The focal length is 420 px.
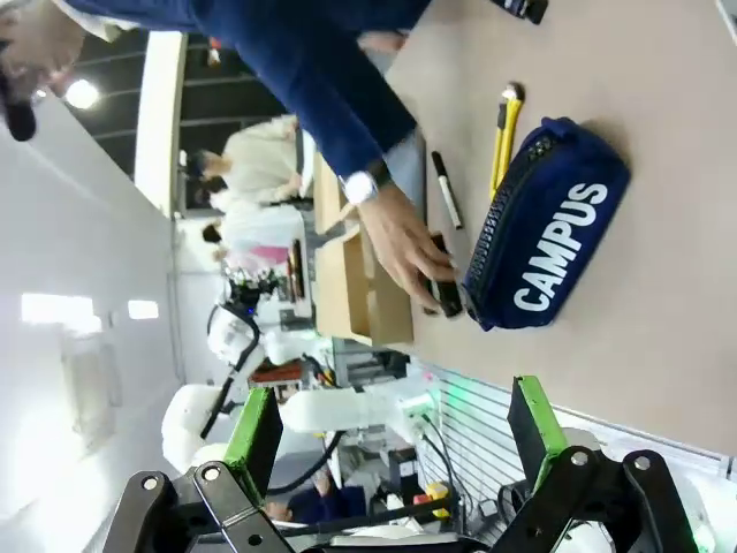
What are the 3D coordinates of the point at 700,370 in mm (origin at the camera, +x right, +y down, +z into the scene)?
(240, 62, 231)

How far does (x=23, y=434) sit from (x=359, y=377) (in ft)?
6.985

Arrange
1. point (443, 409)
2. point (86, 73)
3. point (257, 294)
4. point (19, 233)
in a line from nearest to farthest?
point (443, 409) < point (257, 294) < point (19, 233) < point (86, 73)

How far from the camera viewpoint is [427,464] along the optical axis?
1.159 metres

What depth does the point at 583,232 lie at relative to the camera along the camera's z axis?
1.076 feet

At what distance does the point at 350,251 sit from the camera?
982 mm

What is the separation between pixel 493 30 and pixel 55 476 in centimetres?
283.9

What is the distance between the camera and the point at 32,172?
2.120m

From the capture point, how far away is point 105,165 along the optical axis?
348.3cm

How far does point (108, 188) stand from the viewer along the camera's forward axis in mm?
3542

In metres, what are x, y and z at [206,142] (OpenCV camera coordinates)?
(-2.544, -2.237, 6.050)

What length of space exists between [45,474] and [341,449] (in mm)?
1879

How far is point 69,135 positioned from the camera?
269.4cm

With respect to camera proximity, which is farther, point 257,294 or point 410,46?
point 257,294

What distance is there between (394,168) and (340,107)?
0.782 ft

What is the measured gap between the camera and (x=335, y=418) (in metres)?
1.005

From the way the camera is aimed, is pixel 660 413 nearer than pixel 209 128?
Yes

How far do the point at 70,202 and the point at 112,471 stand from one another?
212.9 cm

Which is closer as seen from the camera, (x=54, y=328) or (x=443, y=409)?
(x=443, y=409)

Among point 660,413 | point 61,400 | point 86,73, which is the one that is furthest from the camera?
point 86,73

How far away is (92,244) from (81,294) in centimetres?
54.8

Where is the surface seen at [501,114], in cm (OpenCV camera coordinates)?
(15.1, -19.2, 43.5)

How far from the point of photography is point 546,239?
1.135 feet
